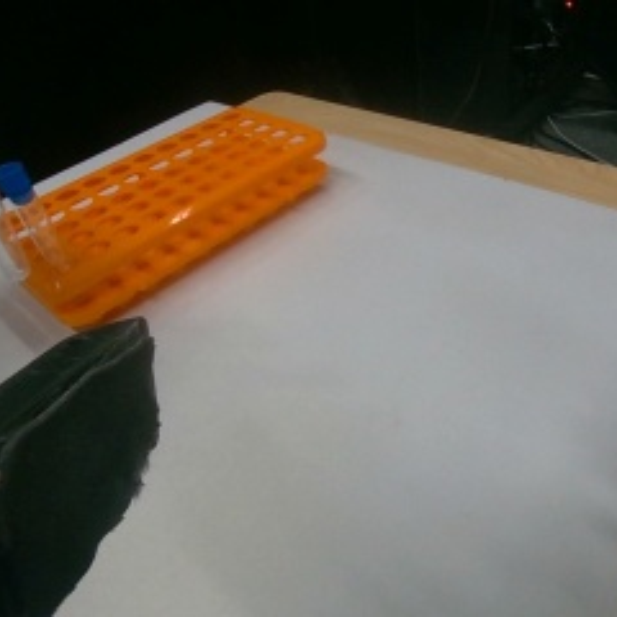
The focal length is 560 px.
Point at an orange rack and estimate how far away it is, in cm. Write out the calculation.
Position in the image: (168, 204)
Edges: (25, 285), (308, 127)
Apparent size = sqrt((308 - 25)^2 + (285 - 127)^2) = 324 px
Actual size ≈ 24.2 cm
Distance = focal length * actual size / apparent size = 560 * 24.2 / 324 = 41.8 cm
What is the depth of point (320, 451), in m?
0.282
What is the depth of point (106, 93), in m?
1.140
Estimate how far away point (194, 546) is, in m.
0.251
